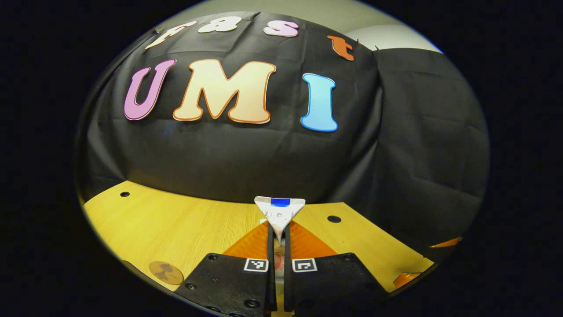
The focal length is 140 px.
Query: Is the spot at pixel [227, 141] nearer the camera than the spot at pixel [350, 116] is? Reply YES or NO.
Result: YES
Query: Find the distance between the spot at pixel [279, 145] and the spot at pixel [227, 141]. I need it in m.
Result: about 0.178 m
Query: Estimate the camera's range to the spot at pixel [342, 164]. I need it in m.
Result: about 0.550 m
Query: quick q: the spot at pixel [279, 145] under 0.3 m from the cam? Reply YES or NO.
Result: NO
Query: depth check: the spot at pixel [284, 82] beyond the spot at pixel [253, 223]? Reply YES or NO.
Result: YES
